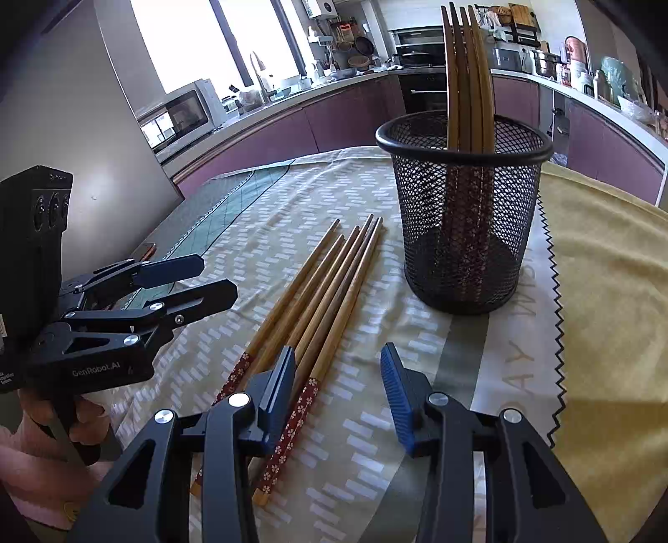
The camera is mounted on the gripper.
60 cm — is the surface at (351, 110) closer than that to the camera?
no
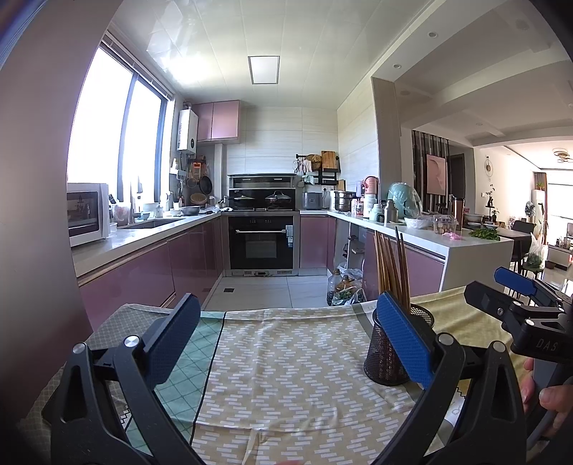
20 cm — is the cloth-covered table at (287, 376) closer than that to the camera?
no
